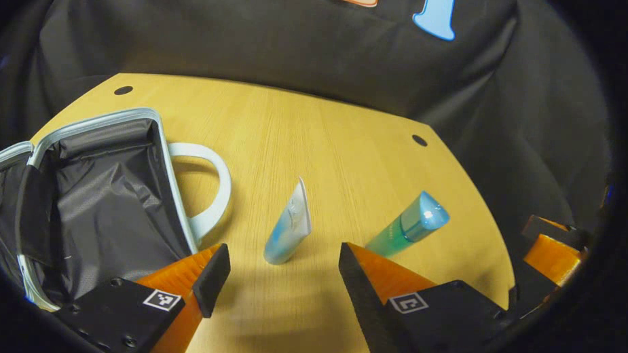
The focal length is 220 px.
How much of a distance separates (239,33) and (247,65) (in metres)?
0.100

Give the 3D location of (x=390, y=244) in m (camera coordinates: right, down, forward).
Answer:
(0.077, 0.077, 0.200)

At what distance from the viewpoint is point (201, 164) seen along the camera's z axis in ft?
0.940

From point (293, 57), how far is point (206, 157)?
378 millimetres

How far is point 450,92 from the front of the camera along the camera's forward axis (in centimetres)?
55.3

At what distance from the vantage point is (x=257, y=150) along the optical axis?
1.117 feet

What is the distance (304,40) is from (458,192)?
0.544 meters

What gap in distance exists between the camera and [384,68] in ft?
1.588

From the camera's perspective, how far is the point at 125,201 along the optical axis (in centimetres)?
19.2

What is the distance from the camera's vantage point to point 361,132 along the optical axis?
48.5cm

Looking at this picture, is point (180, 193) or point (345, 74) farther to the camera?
point (345, 74)

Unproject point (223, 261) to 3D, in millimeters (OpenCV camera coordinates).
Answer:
(-56, 63, 121)

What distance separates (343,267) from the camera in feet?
0.452

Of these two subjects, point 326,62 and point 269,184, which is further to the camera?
point 326,62

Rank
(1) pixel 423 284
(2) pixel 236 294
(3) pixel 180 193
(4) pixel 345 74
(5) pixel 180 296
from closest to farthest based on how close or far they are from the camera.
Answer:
(5) pixel 180 296
(1) pixel 423 284
(2) pixel 236 294
(3) pixel 180 193
(4) pixel 345 74

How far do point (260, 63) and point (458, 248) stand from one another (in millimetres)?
626

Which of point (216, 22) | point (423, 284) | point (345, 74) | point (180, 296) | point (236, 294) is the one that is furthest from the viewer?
point (345, 74)

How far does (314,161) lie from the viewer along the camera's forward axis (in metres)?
0.360

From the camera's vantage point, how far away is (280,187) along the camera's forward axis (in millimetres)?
297

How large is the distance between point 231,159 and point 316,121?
0.231 metres

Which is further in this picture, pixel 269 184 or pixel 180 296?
pixel 269 184

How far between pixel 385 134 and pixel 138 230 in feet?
1.774

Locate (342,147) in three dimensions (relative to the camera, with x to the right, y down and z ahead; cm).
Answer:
(5.6, -6.3, 41.5)
